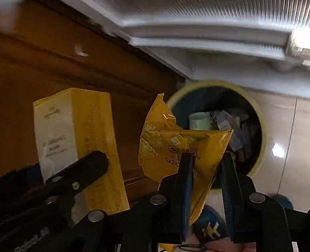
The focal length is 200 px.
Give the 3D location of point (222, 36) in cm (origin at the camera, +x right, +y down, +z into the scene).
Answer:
(8.4, -11.8, 24.0)

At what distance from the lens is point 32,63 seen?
0.26 m

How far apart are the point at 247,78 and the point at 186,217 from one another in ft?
1.63

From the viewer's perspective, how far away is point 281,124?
54.4 centimetres

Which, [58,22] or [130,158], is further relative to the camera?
[130,158]

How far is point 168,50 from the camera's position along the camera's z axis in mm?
436

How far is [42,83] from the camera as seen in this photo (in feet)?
0.93

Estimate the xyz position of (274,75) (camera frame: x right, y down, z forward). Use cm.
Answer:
(30.1, -13.0, 45.0)

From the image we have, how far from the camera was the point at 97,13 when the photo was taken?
0.854 ft

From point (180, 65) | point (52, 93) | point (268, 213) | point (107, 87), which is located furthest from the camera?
point (180, 65)

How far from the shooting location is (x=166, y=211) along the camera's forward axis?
0.08m

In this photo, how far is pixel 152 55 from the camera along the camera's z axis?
1.347ft

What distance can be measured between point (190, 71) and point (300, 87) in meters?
0.30

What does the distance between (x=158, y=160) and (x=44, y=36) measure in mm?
257

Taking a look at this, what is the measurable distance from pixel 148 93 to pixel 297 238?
1.674 ft

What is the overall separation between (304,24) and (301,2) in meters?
0.04

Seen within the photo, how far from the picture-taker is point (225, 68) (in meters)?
0.52

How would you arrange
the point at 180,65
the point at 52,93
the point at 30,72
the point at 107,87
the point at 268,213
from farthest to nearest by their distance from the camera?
the point at 180,65 > the point at 107,87 > the point at 52,93 > the point at 30,72 > the point at 268,213

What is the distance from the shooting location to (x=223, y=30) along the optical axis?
0.23 m

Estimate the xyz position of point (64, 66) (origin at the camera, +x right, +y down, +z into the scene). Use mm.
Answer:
(-156, -93, 308)

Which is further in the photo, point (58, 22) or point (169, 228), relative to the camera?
point (58, 22)

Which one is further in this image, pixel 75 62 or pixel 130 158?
pixel 130 158

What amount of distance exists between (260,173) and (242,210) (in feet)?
1.97
